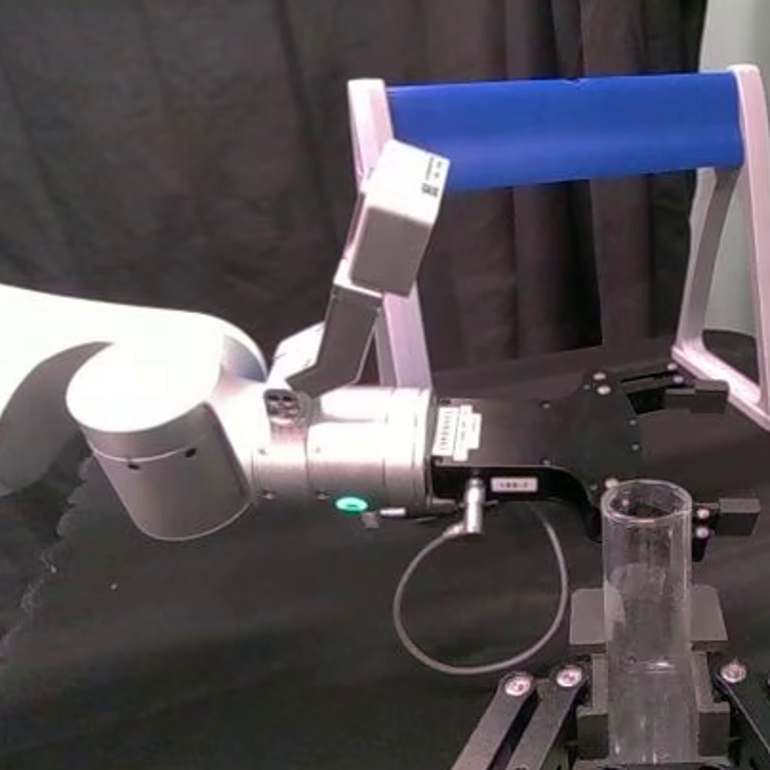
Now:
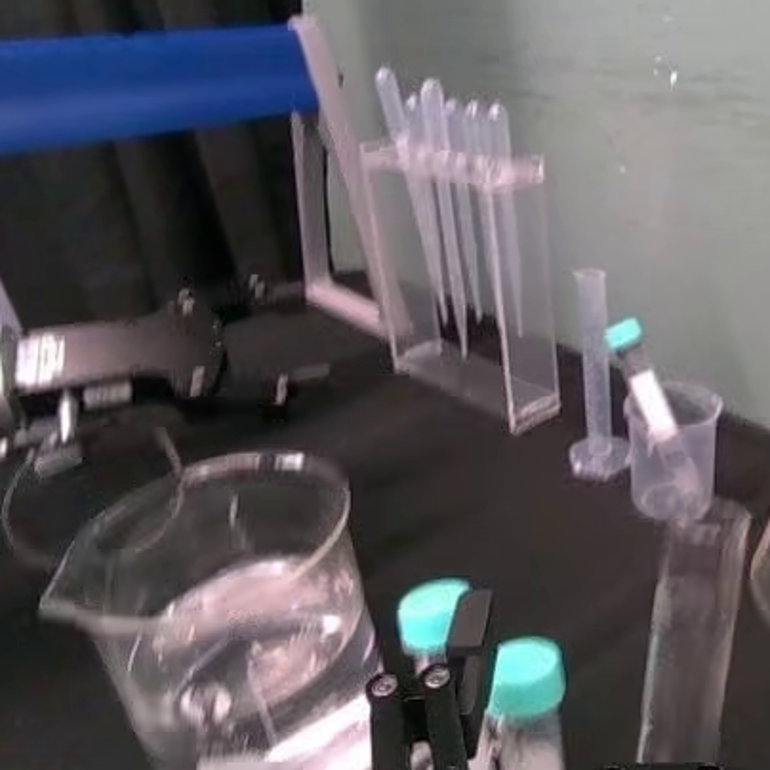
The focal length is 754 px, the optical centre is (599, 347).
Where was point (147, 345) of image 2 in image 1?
[560, 436]
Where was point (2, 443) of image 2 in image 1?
[403, 508]
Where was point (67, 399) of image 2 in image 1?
[477, 483]
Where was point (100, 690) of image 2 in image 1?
out of view
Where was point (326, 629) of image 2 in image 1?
out of view
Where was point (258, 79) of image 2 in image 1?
[688, 129]
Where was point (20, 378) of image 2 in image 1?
[437, 448]
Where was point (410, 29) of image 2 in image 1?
out of view
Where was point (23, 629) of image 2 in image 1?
[390, 716]
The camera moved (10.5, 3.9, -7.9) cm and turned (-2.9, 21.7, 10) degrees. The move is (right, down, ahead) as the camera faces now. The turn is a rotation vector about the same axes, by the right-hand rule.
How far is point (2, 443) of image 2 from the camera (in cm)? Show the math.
Same point in image 1: (403, 508)
Lens distortion: too large to triangulate
Depth by eye ≈ 38.9 cm
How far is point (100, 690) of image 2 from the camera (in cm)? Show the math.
Same point in image 1: out of view, so can't triangulate
Depth by eye ≈ 35.2 cm
